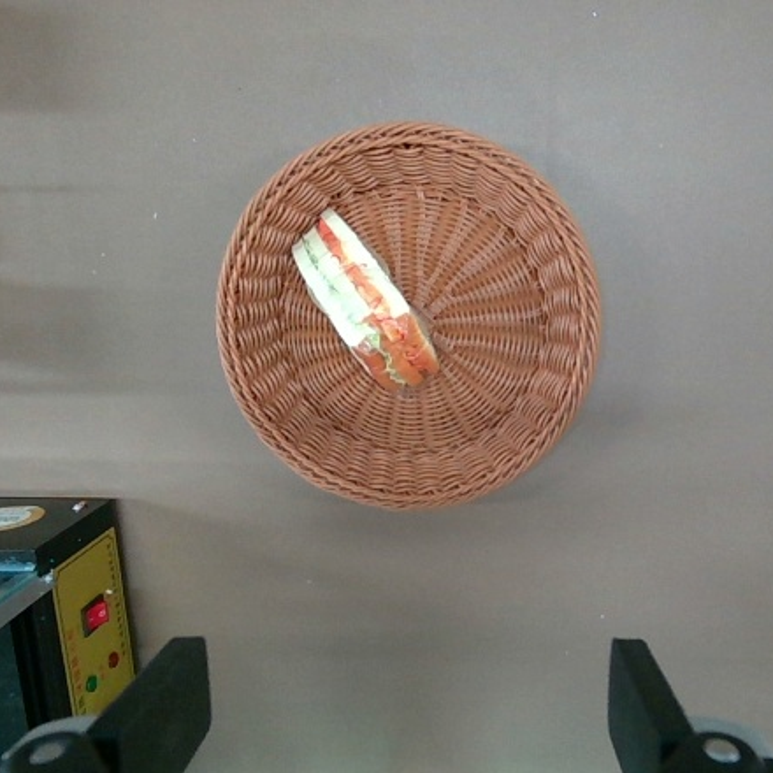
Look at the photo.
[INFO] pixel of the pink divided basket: Pink divided basket not visible
